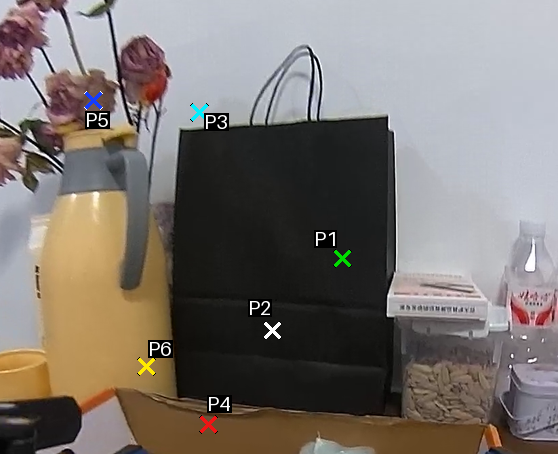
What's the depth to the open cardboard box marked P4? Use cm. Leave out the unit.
40.1

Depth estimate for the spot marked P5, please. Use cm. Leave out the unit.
52.5

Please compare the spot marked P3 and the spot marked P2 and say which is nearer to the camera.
spot marked P2

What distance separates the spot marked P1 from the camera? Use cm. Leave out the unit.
52.7

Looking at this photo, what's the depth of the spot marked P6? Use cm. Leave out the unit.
47.7

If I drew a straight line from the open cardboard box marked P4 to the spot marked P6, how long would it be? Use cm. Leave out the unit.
10.9

